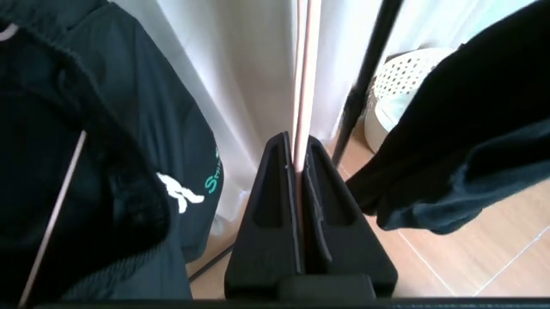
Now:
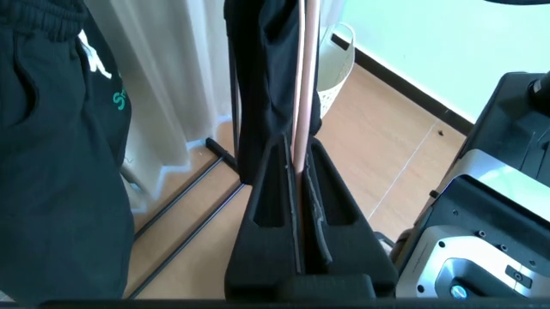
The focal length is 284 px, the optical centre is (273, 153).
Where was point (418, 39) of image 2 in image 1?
out of view
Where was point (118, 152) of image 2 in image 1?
[204, 241]
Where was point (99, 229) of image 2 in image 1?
out of view
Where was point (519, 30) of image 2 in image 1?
out of view
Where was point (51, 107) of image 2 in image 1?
out of view
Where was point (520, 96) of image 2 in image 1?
out of view
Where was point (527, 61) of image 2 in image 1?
out of view
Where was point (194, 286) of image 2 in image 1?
out of view
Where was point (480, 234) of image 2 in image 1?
out of view
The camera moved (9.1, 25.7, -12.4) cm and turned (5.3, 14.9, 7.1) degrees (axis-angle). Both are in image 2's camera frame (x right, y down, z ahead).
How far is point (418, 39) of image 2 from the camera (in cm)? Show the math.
Same point in image 1: out of view, so can't triangulate
Depth by eye ~ 138.9 cm
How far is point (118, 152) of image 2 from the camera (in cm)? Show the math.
Same point in image 1: (204, 241)
Lens distortion: small
Without the rotation = (204, 241) rotated by (-5.3, -14.9, -7.1) degrees = (130, 296)
Shift in y = 296 - 152 = 144 px
Pixels from centre = 296 - 153 = 143 px
Depth = (focal length * move down - pixels from centre * move ahead) / shift = (284 * 25.7 - 143 * (-12.4)) / 144 = (7298.8 - (-1773.2)) / 144 = 9072 / 144 = 63.0 cm
